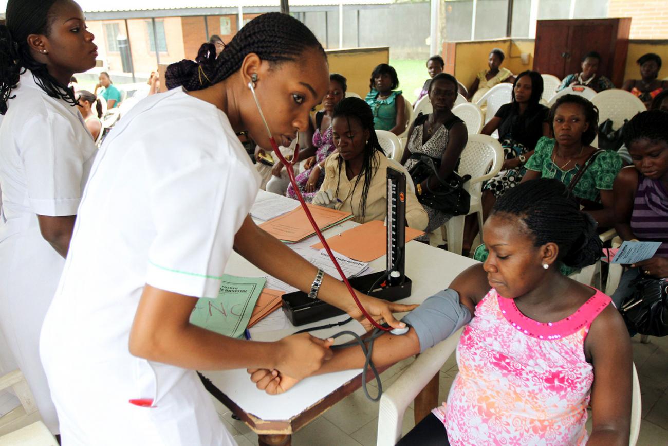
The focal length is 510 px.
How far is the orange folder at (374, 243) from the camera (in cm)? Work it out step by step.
Opposite edges: (327, 241), (423, 232)
Physical span ~ 33.5 cm
Span in the image = sqrt((423 - 327)**2 + (241 - 232)**2) = 96 px
Distance = focal length * physical span / span in the image = 510 * 33.5 / 96 = 178.0 cm
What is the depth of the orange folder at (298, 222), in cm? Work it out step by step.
Opposite edges: (259, 225), (352, 216)
Physical span ~ 36.4 cm
Span in the image = sqrt((352 - 259)**2 + (225 - 216)**2) = 93 px
Distance = focal length * physical span / span in the image = 510 * 36.4 / 93 = 199.6 cm
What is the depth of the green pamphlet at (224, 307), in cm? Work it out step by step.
Opposite edges: (239, 276), (216, 332)
Physical span ~ 15.9 cm
Span in the image = sqrt((239 - 216)**2 + (332 - 276)**2) = 61 px
Distance = focal length * physical span / span in the image = 510 * 15.9 / 61 = 132.9 cm
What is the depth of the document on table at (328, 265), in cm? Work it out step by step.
Opposite edges: (305, 254), (361, 274)
Physical span ~ 18.4 cm
Span in the image = sqrt((361 - 305)**2 + (274 - 254)**2) = 59 px
Distance = focal length * physical span / span in the image = 510 * 18.4 / 59 = 159.1 cm
